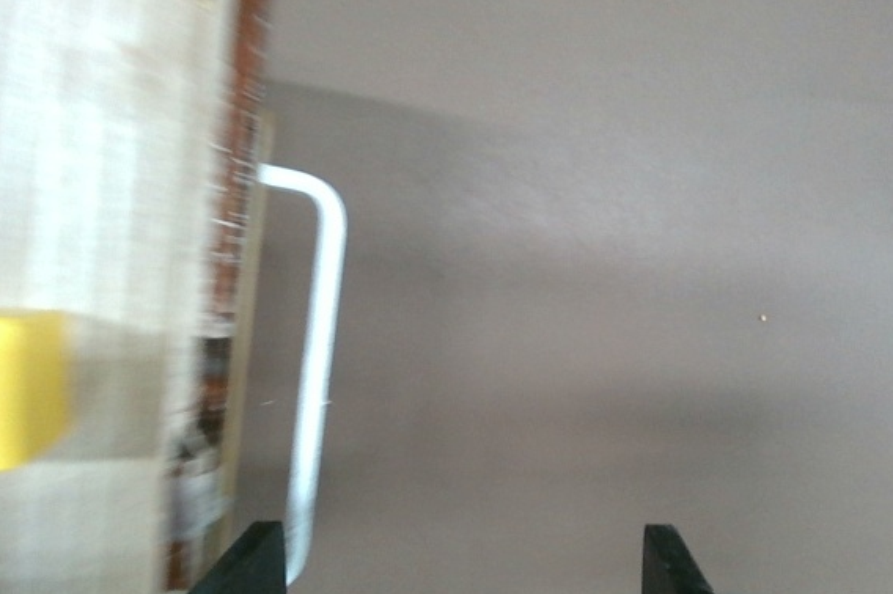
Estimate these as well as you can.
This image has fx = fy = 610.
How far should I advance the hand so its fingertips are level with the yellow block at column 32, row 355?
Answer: Still 0.131 m.
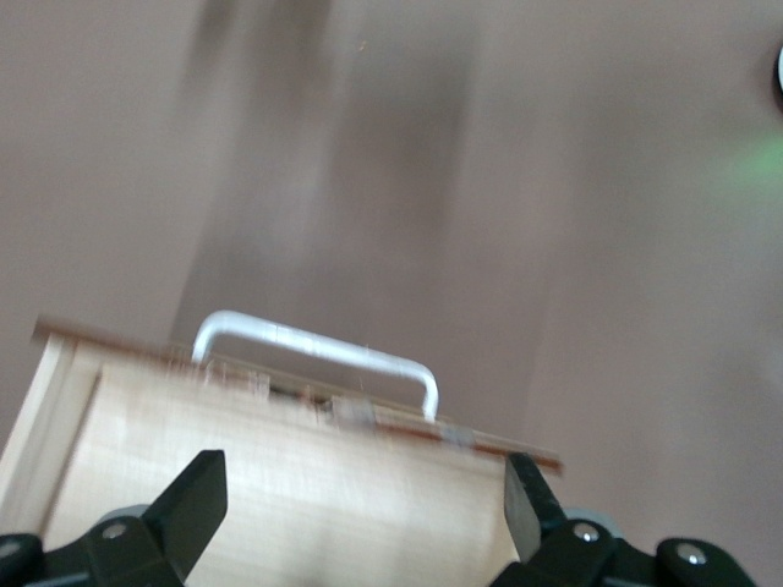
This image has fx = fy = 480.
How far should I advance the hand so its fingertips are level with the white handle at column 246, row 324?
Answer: Still 0.299 m.
